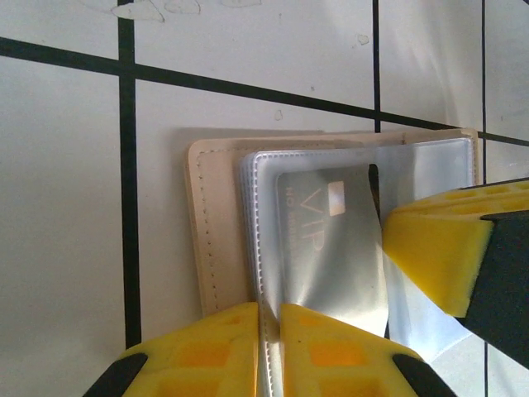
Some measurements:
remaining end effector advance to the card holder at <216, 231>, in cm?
1.1 centimetres.
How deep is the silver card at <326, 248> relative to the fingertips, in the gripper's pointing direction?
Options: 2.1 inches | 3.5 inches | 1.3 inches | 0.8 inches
0.8 inches
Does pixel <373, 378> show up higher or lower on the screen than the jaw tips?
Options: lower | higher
lower
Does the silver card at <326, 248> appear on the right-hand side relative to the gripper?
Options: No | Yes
Yes
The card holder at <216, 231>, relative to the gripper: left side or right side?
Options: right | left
left
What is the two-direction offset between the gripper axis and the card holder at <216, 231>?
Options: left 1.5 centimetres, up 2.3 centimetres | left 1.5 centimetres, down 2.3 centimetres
left 1.5 centimetres, up 2.3 centimetres
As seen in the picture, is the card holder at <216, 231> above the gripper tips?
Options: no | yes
yes
